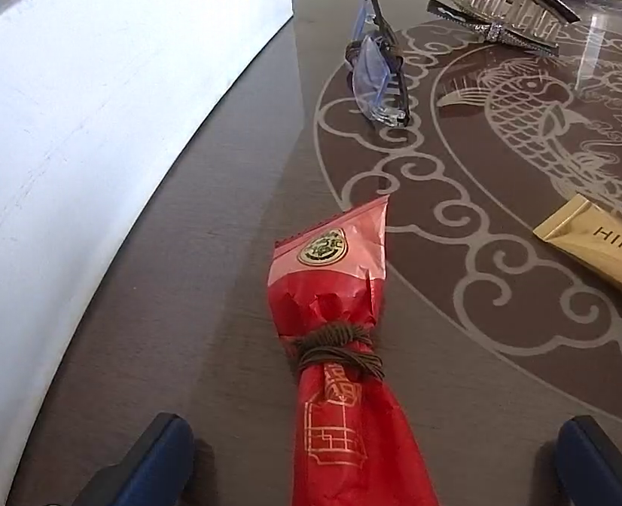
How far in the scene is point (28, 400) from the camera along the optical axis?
0.122 meters

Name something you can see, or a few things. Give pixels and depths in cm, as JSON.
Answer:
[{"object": "red snack packet", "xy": [353, 409], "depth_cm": 9.7}, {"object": "white box", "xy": [29, 129], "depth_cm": 11.3}]

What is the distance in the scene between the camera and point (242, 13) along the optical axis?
23.5cm

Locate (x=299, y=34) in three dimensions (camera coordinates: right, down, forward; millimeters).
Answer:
(-11, -147, 289)

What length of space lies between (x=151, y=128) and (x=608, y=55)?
0.973 ft

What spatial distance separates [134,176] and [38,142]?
0.181 ft

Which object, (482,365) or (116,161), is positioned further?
(116,161)

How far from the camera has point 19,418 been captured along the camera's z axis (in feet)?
0.384

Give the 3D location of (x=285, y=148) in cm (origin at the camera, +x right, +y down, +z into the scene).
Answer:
(-1.2, -4.5, 19.9)

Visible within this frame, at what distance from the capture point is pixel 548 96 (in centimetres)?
21.6

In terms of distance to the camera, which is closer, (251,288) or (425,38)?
(251,288)

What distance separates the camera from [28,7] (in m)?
0.098

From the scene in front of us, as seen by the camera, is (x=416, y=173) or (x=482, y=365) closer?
(x=482, y=365)

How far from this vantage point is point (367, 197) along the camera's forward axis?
17.3cm

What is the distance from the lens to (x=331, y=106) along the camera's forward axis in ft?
0.720

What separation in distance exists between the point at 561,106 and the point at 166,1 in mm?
197

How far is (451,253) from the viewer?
15.1 cm

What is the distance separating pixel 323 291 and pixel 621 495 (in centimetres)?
8.4
